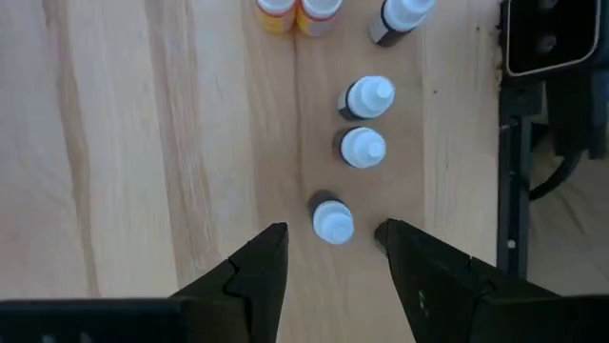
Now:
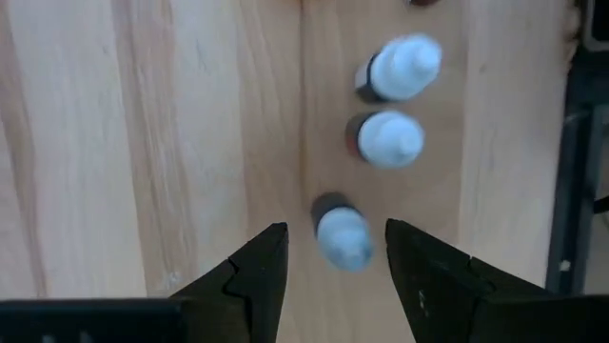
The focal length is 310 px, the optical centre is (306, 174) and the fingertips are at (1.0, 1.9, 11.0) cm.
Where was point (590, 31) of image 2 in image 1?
[508, 64]
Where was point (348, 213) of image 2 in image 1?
[336, 204]
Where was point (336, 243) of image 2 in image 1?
[327, 226]
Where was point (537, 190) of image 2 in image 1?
[484, 182]
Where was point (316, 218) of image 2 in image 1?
[311, 210]
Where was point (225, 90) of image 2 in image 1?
[239, 117]
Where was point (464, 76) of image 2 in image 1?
[421, 97]
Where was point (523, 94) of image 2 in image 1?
[467, 110]
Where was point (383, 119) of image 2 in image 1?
[357, 133]
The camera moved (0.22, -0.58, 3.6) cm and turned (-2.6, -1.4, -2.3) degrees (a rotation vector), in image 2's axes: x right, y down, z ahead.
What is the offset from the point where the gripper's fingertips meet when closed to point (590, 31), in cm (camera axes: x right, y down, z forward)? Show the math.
Match in image 1: (508, 64)
Lens distortion: small
Without the rotation = (508, 64) rotated by (2.6, 1.4, 2.3) degrees = (527, 55)
Parallax in x = 527 − 590 = -63 px
Pixels from centre = 527 − 306 = 221 px
Depth = (focal length × move right − pixels from centre × move ahead) / parallax = (310 × 0.22 − 221 × 3.6) / (-63) = (68.2 − 795.6) / (-63) = -727.4 / (-63) = 11.5 cm
Right of the camera = (x − centre x) × depth / focal length = (590 − 306) × 11.5 / 310 = 10.5 cm
Down from the camera = (y − centre y) × depth / focal length = (31 − 174) × 11.5 / 310 = -5.3 cm
From the fingertips = (right, down, depth) − fingertips = (10.5, -5.3, 11.5) − (1.0, 1.9, 11.0) = (9.5, -7.2, 0.5) cm
Would the fingertips close on that exact spot? no
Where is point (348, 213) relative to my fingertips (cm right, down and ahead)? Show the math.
Match in image 1: (336, 204)
Lens distortion: small
Without the rotation = (336, 204) rotated by (2.6, 1.4, 2.3) degrees = (343, 191)
Parallax in y = 191 − 213 = -22 px
Pixels from centre = 191 − 174 = 17 px
Depth = (focal length × move down − pixels from centre × move ahead) / parallax = (310 × (-0.58) − 17 × 3.6) / (-22) = (-179.8 − 61.2) / (-22) = -241 / (-22) = 11.0 cm
Right of the camera = (x − centre x) × depth / focal length = (348 − 306) × 11.0 / 310 = 1.5 cm
Down from the camera = (y − centre y) × depth / focal length = (213 − 174) × 11.0 / 310 = 1.4 cm
From the fingertips = (right, down, depth) − fingertips = (1.5, 1.4, 11.0) − (1.0, 1.9, 11.0) = (0.5, -0.5, 0.0) cm
Would the fingertips close on that exact spot? yes
